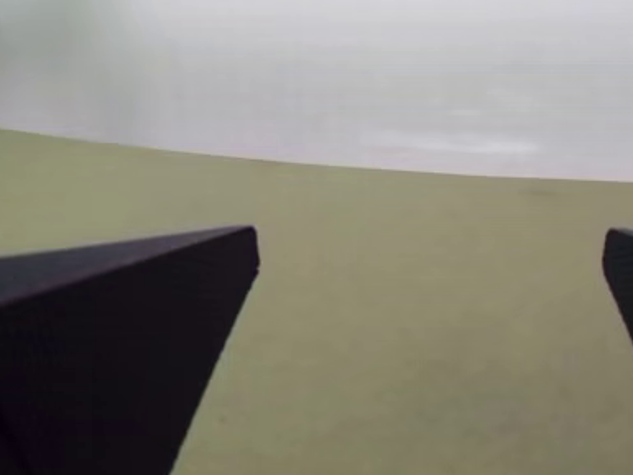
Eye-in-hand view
**how far away is the spot at pixel column 622, row 334 from the camera in this shot
Roughly is fine.**
29 centimetres

**Under 6 centimetres from the camera, the spot at pixel column 186, row 342? Reply YES or NO.**
NO

**Which is farther out, the spot at pixel column 342, row 68 or the spot at pixel column 234, row 143?**
the spot at pixel column 234, row 143

**the camera and the spot at pixel column 278, row 229 more than 30 centimetres apart? Reply YES or NO.**
YES

**What's the z-distance of the spot at pixel column 522, row 359 from the camera? Roughly is fine.**
30 centimetres

**Now find how far the spot at pixel column 342, row 68 is from the spot at pixel column 186, row 342. Roughly is fine.**
65 centimetres

